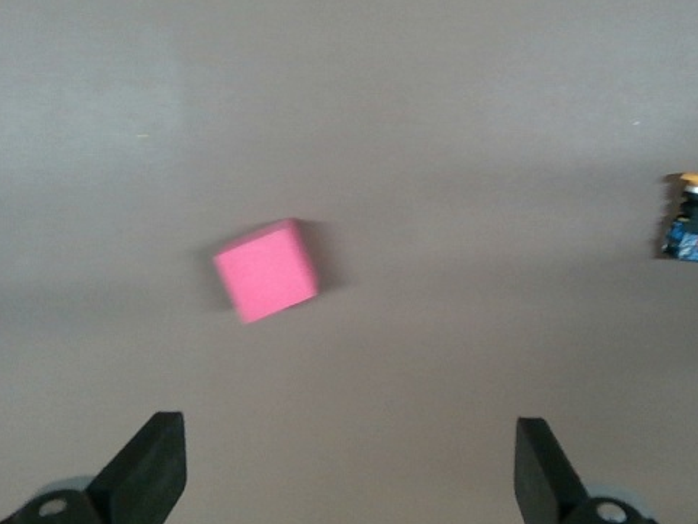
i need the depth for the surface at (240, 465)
539 millimeters.
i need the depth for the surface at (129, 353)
513 millimeters.
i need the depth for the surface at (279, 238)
436 millimeters.
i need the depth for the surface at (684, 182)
499 millimeters.
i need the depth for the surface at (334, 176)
487 millimeters.
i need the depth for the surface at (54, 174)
479 millimeters.
